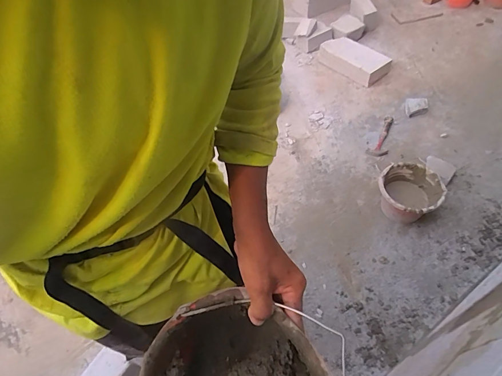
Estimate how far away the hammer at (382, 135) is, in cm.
166.6
